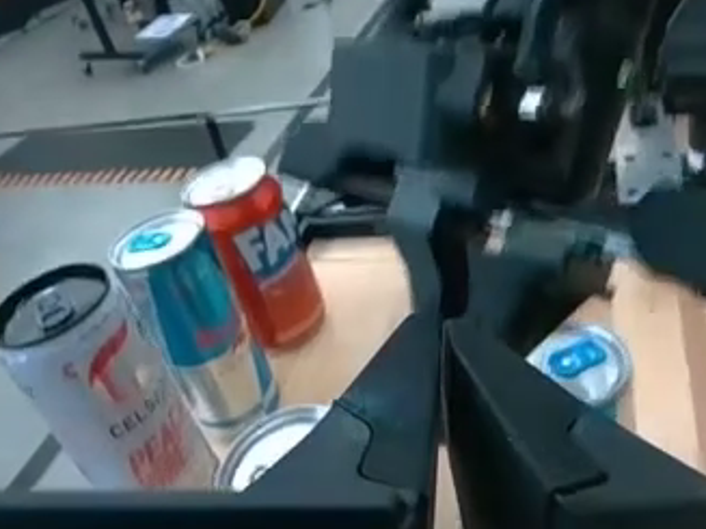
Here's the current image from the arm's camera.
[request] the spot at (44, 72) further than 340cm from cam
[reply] yes
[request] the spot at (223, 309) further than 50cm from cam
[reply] no
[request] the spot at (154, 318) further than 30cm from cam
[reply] yes
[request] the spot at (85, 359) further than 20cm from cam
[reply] yes
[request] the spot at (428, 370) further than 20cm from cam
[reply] no
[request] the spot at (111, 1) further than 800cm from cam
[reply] no
